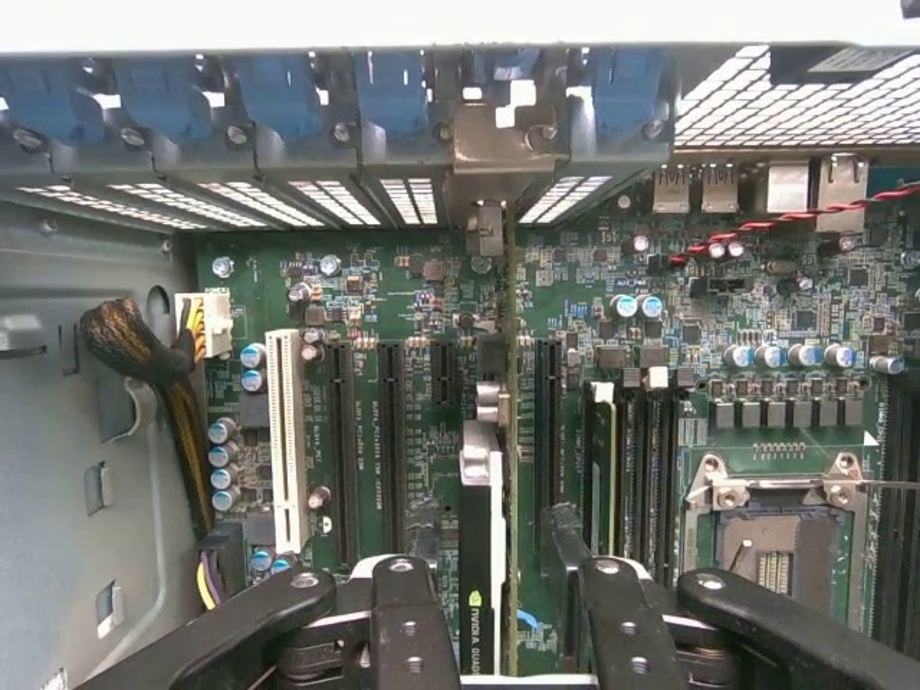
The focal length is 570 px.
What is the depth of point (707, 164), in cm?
20.1
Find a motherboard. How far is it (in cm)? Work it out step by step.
Position in the image: (697, 384)
Edges: (213, 471), (887, 395)
Size in the image = √((887 - 213)² + (471 - 395)²) = 678 px
True size ≈ 27.2 cm
Depth = focal length · true size / size in the image = 570 · 27.2 / 678 = 22.9 cm
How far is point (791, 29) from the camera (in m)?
0.071
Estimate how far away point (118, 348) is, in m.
0.154
